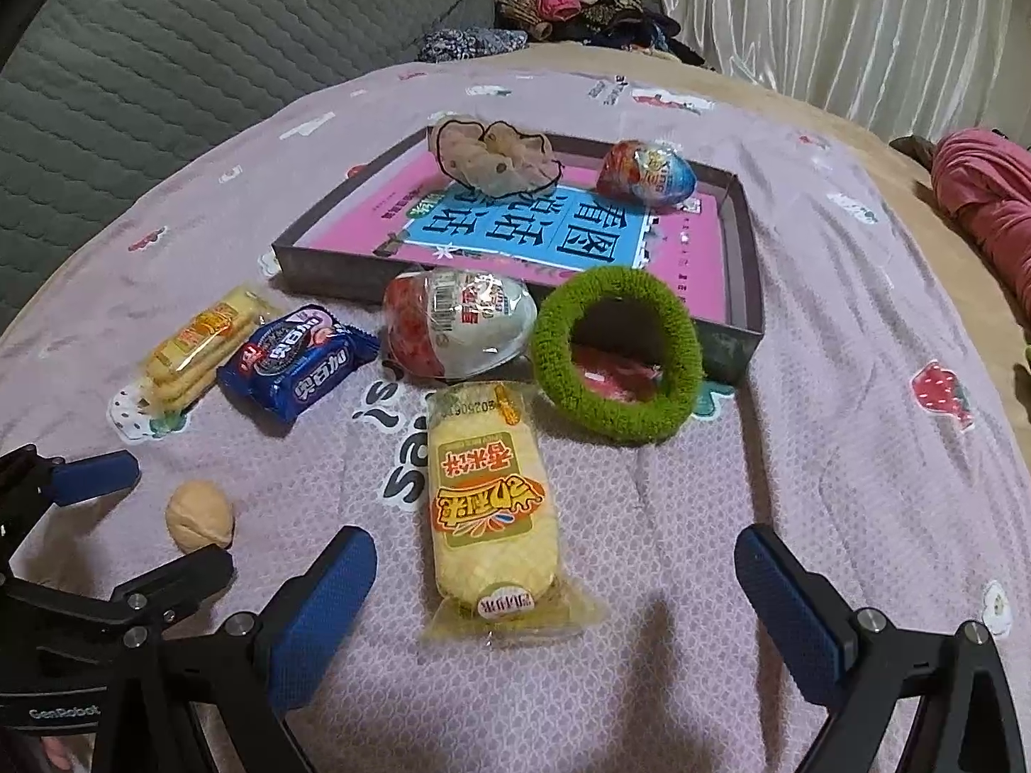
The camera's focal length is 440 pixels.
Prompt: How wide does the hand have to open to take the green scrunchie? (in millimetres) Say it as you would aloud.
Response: seventy-six millimetres

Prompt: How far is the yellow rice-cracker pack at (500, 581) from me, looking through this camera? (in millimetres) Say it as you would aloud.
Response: one hundred seventeen millimetres

